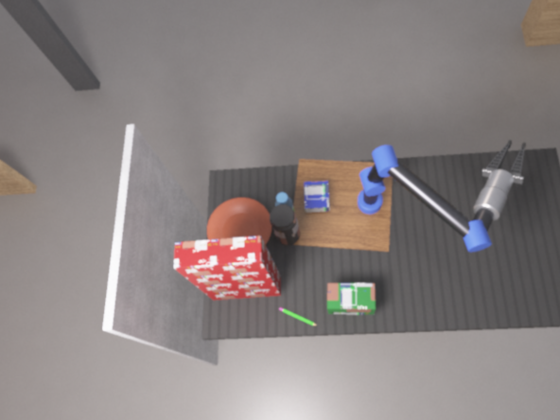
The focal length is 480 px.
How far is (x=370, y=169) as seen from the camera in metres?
1.238

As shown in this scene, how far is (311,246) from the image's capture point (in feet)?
4.455

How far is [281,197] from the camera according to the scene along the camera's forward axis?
1.284 metres

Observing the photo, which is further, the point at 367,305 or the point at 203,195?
the point at 203,195

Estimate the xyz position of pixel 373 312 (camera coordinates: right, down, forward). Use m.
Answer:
(0.246, 0.271, 1.234)

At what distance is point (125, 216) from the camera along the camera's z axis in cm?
118.9

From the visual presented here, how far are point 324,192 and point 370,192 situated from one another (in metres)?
0.177

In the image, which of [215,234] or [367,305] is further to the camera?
[215,234]

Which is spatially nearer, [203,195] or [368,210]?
[368,210]

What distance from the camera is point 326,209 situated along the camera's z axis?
4.524 ft

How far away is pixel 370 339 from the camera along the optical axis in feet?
6.213

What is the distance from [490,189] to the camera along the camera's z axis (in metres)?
1.129

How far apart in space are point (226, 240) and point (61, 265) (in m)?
1.468

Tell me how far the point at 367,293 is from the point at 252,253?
1.183 feet

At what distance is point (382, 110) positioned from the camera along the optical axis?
2306mm

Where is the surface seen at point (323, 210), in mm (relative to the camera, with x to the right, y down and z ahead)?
(129, 2, 1385)

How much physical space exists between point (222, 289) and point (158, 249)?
0.900 feet
